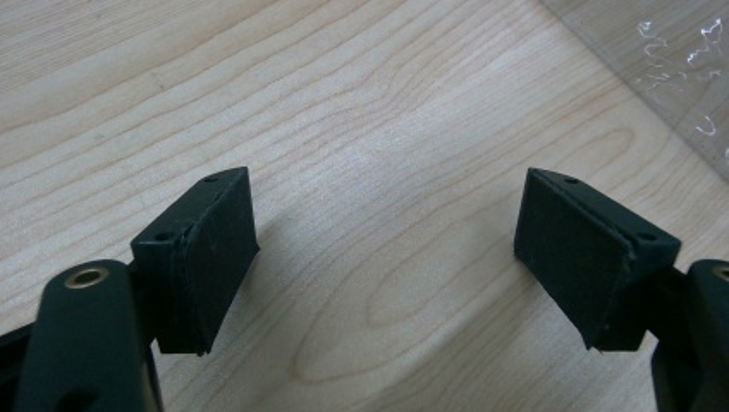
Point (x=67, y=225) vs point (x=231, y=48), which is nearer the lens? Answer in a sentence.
Of point (x=67, y=225) and point (x=231, y=48), the camera is closer to point (x=67, y=225).

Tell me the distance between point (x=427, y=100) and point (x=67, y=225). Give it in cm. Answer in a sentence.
Point (x=427, y=100) and point (x=67, y=225) sit about 11 cm from each other.

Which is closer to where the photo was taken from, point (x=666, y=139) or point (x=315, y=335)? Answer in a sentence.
Of point (x=666, y=139) and point (x=315, y=335), nearest the camera position is point (x=315, y=335).

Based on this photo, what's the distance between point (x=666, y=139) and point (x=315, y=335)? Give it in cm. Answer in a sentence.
Measured in 3D, the distance from point (x=666, y=139) to point (x=315, y=335) is 13 cm.

